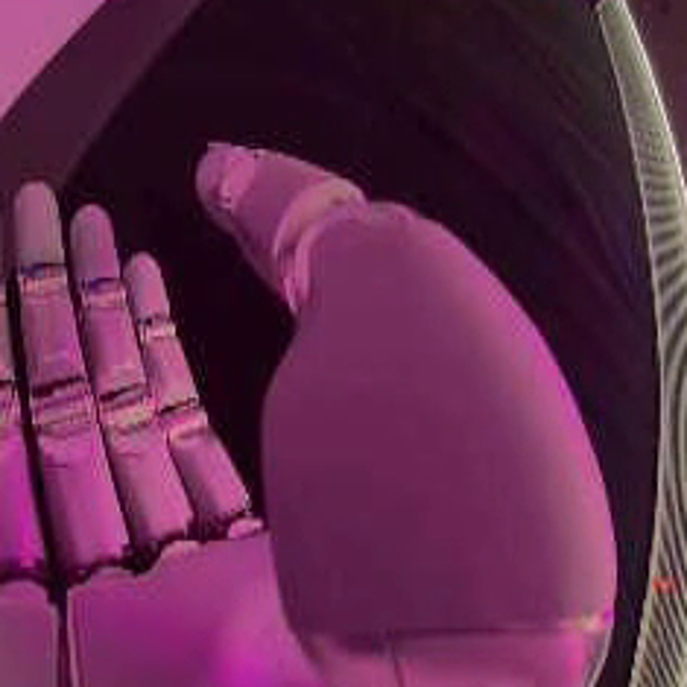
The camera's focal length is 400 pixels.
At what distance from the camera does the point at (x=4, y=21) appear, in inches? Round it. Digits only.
5
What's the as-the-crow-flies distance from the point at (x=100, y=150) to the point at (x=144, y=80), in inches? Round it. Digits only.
3
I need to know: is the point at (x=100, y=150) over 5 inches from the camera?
Yes.
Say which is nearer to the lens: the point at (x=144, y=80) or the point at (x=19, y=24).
point at (x=19, y=24)
